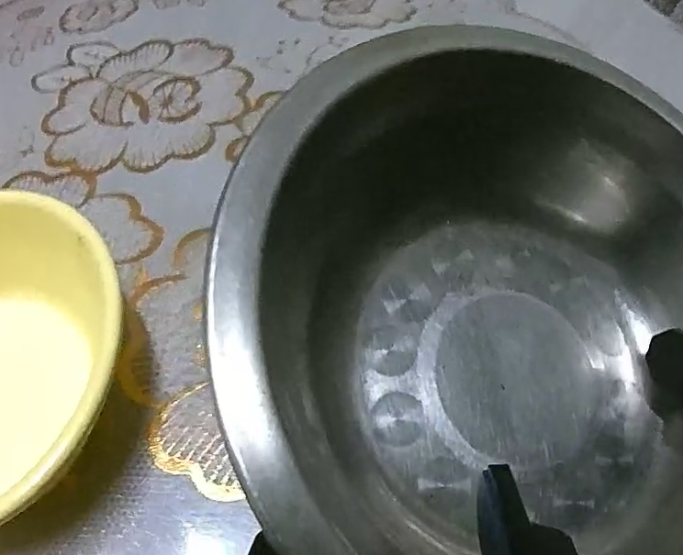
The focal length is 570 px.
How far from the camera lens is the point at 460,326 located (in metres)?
0.158

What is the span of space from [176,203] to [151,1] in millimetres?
200

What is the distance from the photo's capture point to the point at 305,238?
125 millimetres

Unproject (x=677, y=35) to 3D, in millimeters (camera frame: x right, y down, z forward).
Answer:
(295, -230, 411)

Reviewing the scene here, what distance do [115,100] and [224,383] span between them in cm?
23.1

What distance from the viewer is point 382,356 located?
0.147 meters

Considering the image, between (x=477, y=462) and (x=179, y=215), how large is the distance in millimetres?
150

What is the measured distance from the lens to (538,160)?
0.163m

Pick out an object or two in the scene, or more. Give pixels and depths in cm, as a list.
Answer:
- floral tablecloth [138,103]: 26.3 cm
- large steel bowl [506,277]: 16.6 cm

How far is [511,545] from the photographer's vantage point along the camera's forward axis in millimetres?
83

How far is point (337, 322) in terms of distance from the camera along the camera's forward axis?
140 millimetres

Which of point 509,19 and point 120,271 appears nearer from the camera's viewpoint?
point 120,271

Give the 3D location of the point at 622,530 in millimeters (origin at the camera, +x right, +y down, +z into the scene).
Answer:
(79, 72, 134)

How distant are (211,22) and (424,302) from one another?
0.251 m

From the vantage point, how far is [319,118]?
0.389 ft

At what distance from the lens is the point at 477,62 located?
0.468ft

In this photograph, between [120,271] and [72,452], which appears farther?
[120,271]

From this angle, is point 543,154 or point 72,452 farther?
point 543,154
